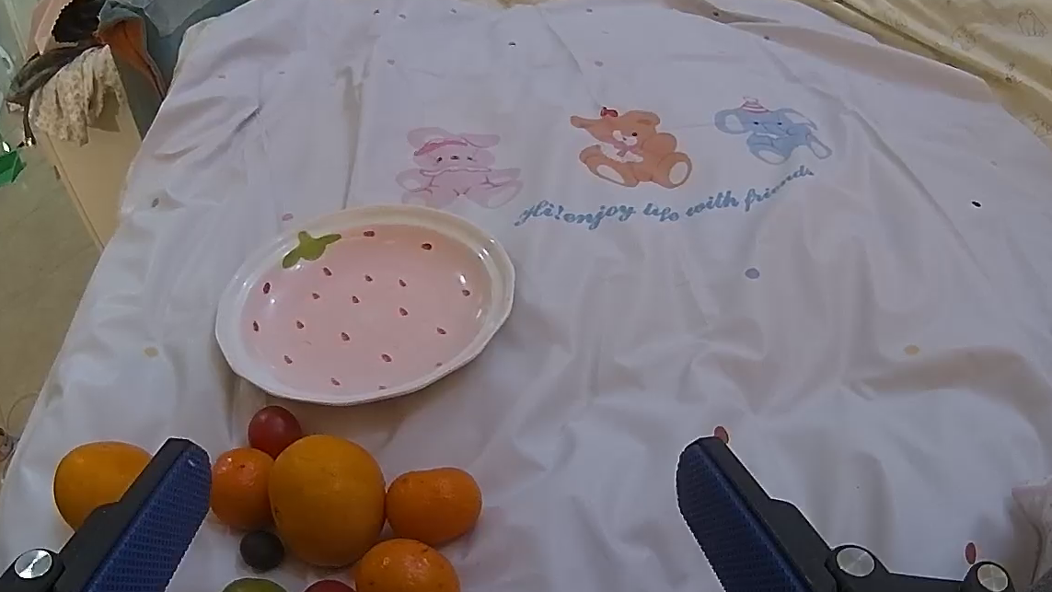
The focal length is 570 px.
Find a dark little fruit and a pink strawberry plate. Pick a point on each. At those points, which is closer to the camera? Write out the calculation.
Dark little fruit: at (264, 552), depth: about 24.2 cm
Pink strawberry plate: at (372, 303), depth: about 40.0 cm
Comparison: 24.2 < 40.0
Closer to the camera: dark little fruit
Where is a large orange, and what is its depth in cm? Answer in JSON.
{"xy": [326, 485], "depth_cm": 23.7}
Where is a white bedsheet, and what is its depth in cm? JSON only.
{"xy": [878, 286], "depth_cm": 31.5}
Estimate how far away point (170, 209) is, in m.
0.466
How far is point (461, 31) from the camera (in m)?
0.781
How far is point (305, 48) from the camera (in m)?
0.786
